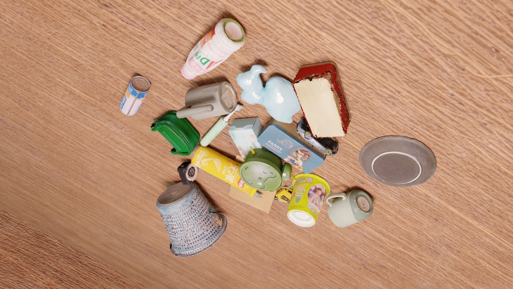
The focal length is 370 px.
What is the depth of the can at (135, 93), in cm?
103.4
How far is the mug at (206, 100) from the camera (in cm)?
90.0
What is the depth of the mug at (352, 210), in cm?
102.8
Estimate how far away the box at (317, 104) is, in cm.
80.4
